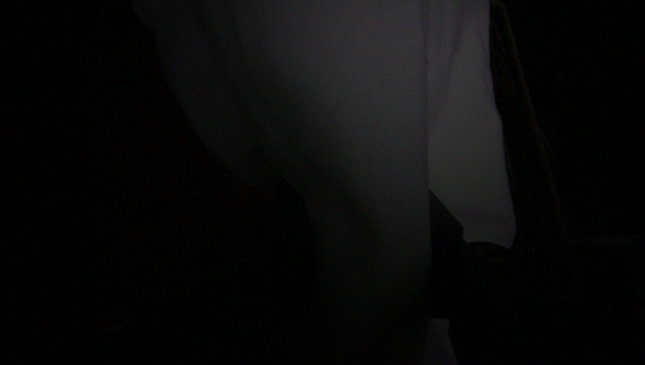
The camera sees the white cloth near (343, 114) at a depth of 6 cm.
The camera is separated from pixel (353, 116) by 7 cm.
